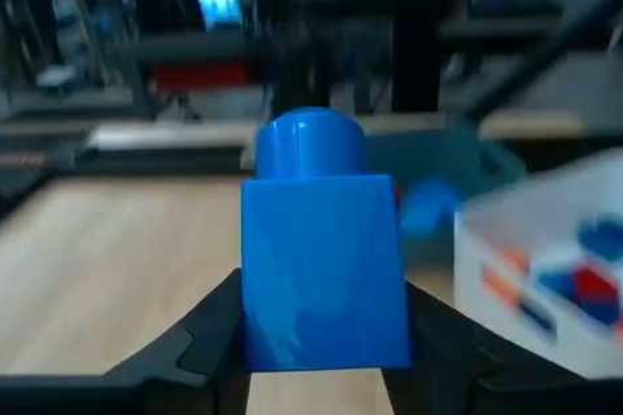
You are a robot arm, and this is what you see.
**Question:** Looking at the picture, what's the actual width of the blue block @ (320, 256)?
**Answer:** Approx. 3.1 centimeters.

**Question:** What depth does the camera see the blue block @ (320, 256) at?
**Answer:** Approx. 8.5 centimeters.

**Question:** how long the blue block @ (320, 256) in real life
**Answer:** Approx. 5.6 centimeters.

